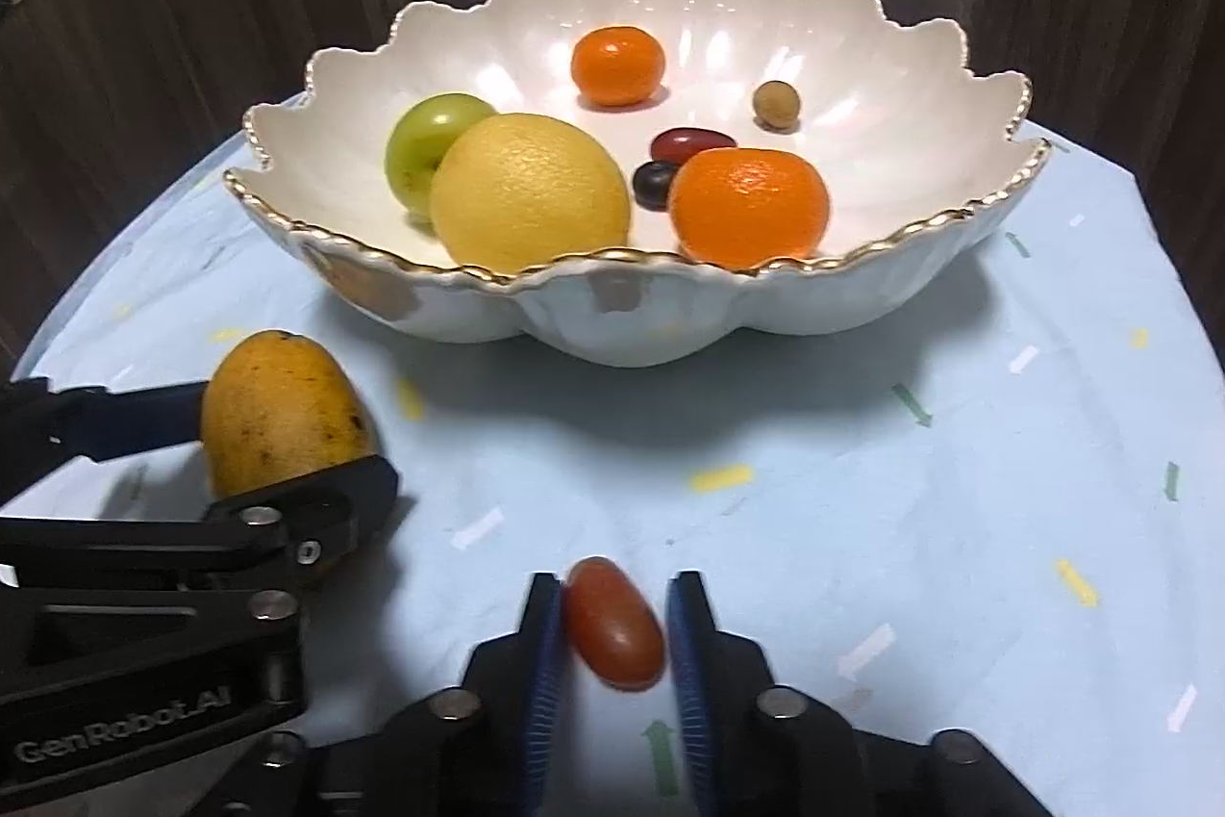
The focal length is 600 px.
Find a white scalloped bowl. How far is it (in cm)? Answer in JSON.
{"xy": [918, 157], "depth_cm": 18.4}
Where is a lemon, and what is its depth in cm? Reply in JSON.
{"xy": [522, 191], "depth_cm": 14.0}
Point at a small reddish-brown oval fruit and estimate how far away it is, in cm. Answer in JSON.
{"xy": [613, 630], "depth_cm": 11.2}
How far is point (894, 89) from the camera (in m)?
0.20
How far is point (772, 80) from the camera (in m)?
0.24
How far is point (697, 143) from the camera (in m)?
0.20
